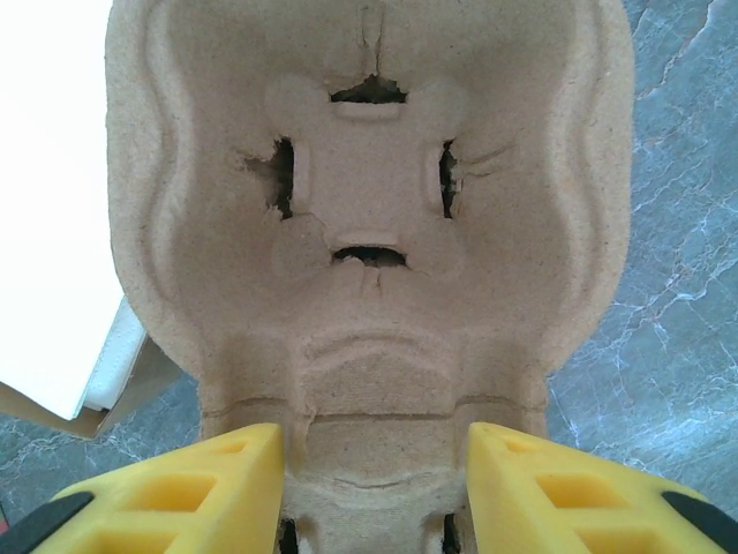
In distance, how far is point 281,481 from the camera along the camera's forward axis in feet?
0.297

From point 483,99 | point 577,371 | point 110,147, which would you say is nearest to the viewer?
point 110,147

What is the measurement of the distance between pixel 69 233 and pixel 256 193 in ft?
0.211

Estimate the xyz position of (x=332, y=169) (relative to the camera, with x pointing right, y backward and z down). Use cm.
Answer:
(-1.1, -12.5, -2.9)

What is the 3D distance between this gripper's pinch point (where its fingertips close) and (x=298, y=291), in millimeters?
41

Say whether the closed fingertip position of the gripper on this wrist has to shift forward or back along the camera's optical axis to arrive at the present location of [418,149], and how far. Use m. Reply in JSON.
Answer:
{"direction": "forward", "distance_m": 0.033}

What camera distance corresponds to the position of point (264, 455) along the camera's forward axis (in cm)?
7.9

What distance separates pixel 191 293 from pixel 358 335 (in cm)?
3.5

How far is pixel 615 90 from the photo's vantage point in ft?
0.294

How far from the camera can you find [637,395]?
190 millimetres

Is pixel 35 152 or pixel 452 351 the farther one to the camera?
pixel 35 152

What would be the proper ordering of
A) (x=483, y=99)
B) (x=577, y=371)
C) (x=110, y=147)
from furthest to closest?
(x=577, y=371) > (x=483, y=99) > (x=110, y=147)

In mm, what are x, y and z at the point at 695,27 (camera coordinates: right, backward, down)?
(127, -177, -97)

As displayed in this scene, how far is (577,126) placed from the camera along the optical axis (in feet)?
0.294

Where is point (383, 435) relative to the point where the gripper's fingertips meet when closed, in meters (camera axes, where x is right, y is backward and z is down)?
(0.002, 0.004, -0.003)

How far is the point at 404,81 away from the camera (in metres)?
0.122

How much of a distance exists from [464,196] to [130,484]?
0.319ft

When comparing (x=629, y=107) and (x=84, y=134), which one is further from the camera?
(x=84, y=134)

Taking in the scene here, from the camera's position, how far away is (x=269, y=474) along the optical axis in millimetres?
81

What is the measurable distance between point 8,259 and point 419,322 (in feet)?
0.414

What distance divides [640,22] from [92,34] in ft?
0.642

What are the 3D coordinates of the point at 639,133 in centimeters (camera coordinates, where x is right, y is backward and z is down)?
(10.7, -18.0, -5.6)

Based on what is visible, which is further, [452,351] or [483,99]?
[483,99]

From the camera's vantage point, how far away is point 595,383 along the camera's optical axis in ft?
0.624

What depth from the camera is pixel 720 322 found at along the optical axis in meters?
0.187

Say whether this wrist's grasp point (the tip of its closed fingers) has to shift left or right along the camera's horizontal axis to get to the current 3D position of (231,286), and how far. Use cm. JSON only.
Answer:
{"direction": "left", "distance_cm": 3.2}
